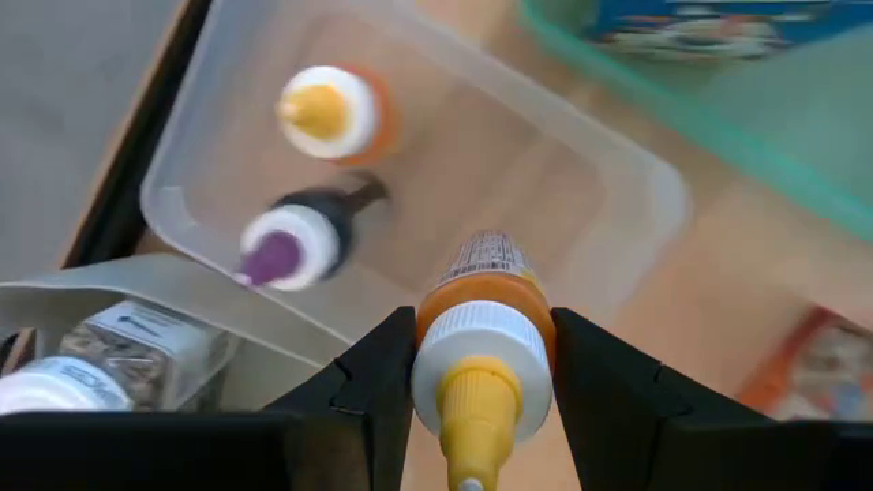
How far is the white cap at pixel (480, 329) laterally from where the fingertips are?
0.3 cm left
Distance from the end of the fingers to the bottle at pixel (483, 366), please.
3.0 cm
distance from camera to the white cap at pixel (480, 329)?
8.0 cm
